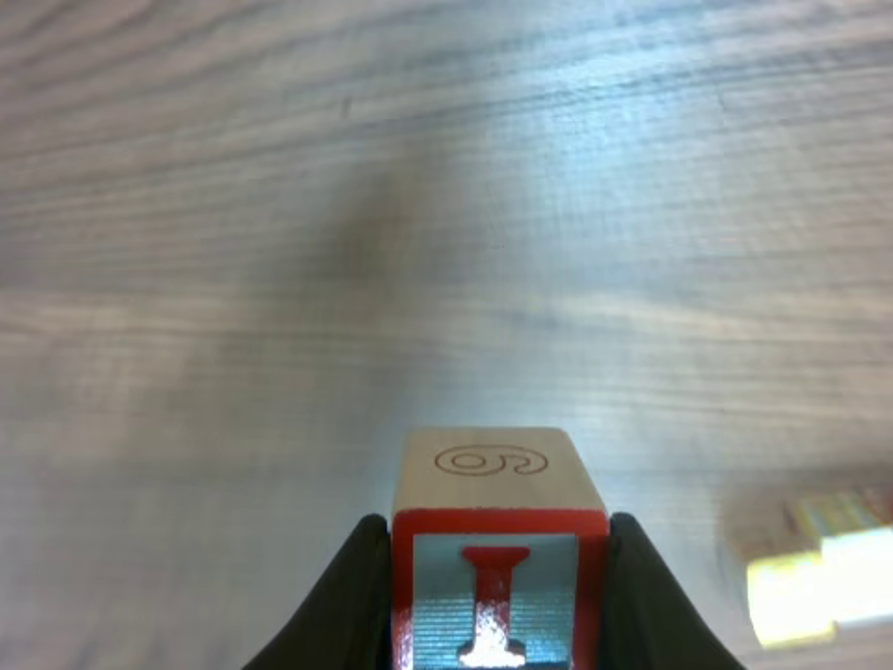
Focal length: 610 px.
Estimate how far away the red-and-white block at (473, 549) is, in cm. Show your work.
Real span ≈ 2.8 cm
Edges: (393, 549), (605, 549)
Span in pixels = 605 - 393 = 212 px
Depth = focal length · real span / span in pixels = 610 · 2.8 / 212 = 8.1 cm
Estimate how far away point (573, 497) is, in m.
0.083
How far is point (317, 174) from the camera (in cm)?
21.8
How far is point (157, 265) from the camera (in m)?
0.226
